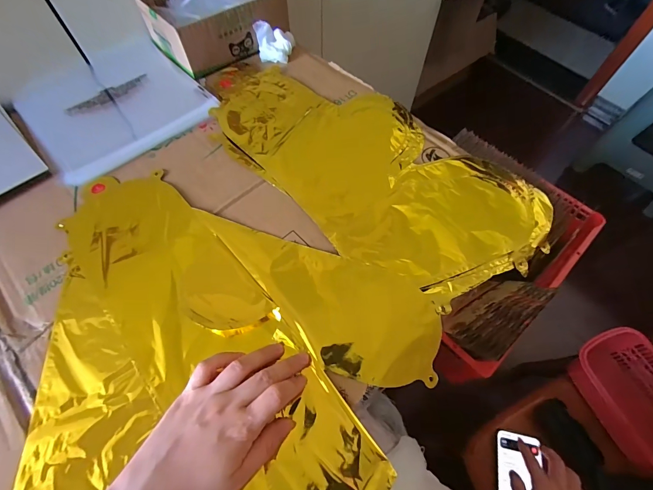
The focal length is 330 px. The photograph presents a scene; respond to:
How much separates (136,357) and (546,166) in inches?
86.36

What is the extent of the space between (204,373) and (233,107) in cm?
35.1

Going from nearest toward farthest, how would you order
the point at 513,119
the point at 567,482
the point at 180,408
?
the point at 180,408, the point at 567,482, the point at 513,119

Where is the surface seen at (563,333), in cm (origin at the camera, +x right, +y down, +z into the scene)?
(102.4, 38.0, 140.9)

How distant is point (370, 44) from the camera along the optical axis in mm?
1062

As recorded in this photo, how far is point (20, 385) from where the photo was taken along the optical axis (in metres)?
0.289

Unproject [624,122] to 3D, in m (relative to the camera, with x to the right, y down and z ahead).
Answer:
(1.238, -0.509, 1.348)

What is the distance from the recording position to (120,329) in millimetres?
311

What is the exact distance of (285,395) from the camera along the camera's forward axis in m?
0.264

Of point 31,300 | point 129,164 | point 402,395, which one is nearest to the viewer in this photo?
point 31,300

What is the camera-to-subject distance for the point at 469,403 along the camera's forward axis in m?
1.166

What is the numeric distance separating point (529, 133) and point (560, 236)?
4.845 ft

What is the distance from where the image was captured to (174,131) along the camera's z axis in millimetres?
444

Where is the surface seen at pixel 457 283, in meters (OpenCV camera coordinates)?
(0.136, 0.040, 0.340)

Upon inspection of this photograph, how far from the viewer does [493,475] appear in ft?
1.750

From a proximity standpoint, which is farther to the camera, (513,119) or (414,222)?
(513,119)

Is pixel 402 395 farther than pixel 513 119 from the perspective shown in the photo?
No

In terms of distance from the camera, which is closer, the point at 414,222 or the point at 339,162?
the point at 414,222

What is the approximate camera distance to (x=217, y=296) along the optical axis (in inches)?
12.91

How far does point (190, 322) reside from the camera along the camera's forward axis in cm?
31.5

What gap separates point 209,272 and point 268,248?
0.211 ft

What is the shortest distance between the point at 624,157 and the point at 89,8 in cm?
175.0

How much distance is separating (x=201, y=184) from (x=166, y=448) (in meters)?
0.271
